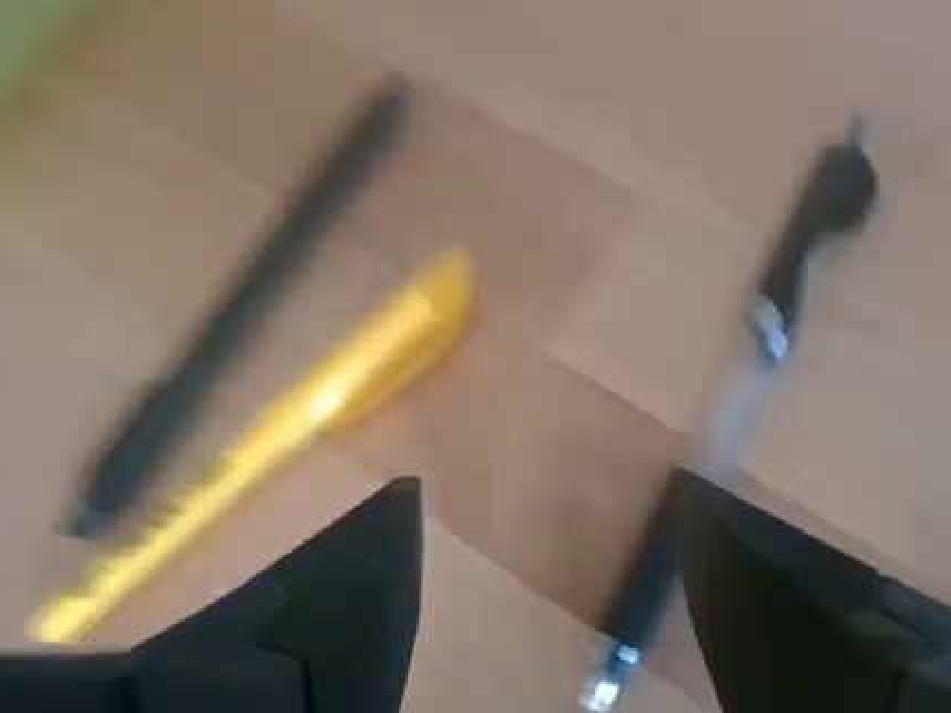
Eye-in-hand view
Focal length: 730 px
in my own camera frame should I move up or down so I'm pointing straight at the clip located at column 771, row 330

up

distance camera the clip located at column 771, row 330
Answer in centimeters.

17.1 centimetres

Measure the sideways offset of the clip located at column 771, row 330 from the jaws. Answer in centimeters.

right by 5.7 centimetres

